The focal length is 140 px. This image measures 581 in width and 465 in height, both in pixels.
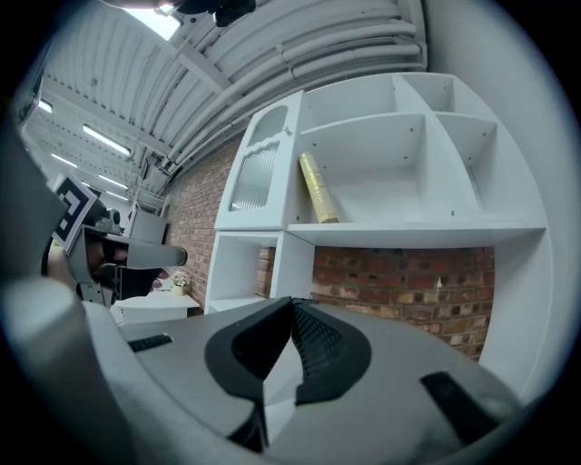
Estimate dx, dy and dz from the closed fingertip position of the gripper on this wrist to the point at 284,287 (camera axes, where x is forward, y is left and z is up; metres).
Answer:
(0.216, 0.009, -0.086)

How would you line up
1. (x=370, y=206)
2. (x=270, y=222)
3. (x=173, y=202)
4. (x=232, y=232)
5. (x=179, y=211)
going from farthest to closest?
(x=173, y=202) → (x=179, y=211) → (x=370, y=206) → (x=232, y=232) → (x=270, y=222)

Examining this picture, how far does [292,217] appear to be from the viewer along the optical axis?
1.132 ft

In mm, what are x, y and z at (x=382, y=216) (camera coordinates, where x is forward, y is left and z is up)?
(436, -327, 52)

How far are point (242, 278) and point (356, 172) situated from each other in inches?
25.76

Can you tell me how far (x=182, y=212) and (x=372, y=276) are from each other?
214.3 centimetres

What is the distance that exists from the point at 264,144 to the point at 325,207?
34.2 centimetres

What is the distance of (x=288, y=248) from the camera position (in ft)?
1.10

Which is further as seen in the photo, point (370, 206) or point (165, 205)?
point (165, 205)

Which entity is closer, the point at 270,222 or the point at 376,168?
the point at 270,222

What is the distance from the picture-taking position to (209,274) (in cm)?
43.2

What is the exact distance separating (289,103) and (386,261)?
76.6 cm

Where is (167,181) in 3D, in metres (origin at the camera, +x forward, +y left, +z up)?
(2.570, 3.022, 1.221)

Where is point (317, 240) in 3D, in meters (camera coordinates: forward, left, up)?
(0.407, -0.079, -0.028)

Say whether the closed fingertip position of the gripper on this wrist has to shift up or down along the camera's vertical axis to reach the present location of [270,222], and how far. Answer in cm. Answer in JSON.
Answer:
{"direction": "up", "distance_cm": 7.5}

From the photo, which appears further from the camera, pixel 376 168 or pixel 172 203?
pixel 172 203

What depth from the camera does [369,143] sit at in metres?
0.37

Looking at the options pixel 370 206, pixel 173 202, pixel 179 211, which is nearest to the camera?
pixel 370 206

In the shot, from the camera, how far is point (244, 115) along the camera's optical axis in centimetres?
113.0

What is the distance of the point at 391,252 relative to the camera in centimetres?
44.8

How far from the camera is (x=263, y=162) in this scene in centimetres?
43.1

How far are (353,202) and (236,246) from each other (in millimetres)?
491

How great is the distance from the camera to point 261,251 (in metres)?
0.73

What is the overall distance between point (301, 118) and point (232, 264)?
61.5 cm

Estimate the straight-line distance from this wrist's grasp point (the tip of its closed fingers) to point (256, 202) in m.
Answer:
0.33

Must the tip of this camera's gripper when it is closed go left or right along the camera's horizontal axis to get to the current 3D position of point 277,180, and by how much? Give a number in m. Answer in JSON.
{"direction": "left", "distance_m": 0.030}

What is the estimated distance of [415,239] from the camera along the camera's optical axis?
26.3 cm
